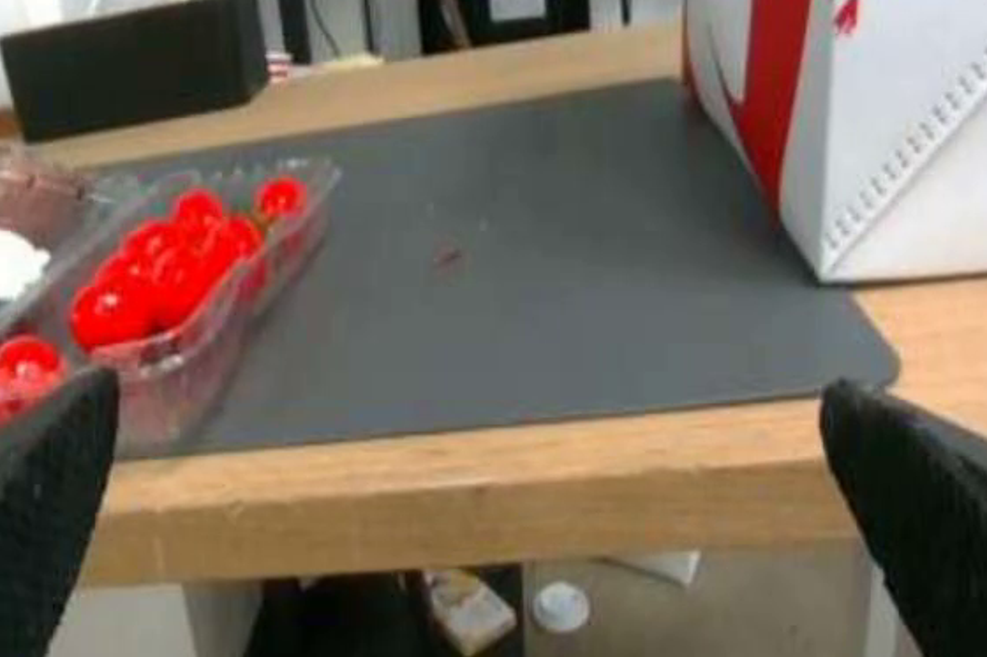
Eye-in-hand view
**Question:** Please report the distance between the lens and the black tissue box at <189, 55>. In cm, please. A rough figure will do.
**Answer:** 79

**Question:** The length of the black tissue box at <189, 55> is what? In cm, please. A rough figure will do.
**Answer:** 24

